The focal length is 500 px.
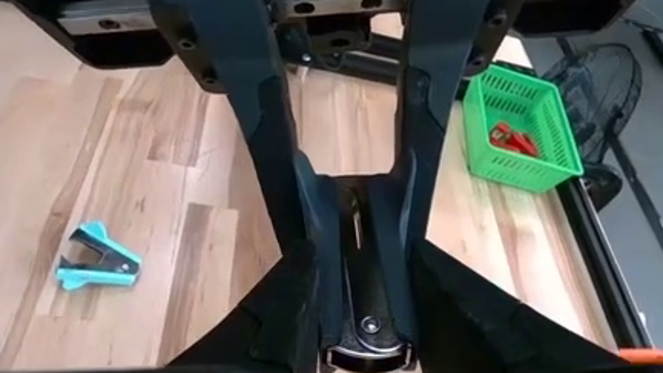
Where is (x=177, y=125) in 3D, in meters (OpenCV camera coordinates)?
(-0.150, -0.060, 0.479)

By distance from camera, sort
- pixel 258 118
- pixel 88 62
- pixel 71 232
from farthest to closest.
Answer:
pixel 71 232
pixel 88 62
pixel 258 118

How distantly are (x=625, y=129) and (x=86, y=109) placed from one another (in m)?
2.53

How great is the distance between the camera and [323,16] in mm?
154

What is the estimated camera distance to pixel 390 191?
0.12 m

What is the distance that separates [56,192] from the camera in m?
0.40

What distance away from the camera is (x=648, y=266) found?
6.038ft

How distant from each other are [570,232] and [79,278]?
0.48 meters

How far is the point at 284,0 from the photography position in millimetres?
146

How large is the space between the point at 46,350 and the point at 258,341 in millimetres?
332

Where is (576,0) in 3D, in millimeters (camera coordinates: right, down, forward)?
(78, -59, 158)

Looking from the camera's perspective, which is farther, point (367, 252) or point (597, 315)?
point (597, 315)

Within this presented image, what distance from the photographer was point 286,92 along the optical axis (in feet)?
0.44

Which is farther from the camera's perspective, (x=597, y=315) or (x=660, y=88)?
(x=660, y=88)

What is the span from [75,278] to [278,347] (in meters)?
0.34

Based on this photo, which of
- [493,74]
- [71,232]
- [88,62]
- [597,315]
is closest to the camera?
[88,62]

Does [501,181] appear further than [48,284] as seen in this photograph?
Yes

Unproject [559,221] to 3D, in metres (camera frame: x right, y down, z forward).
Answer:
(0.250, 0.039, 0.552)

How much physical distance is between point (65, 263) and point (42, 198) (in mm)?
69

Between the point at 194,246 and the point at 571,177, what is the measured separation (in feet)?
1.41

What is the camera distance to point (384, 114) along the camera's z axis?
1.901 ft

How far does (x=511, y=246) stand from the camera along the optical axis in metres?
0.51

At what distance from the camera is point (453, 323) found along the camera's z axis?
7.7 cm
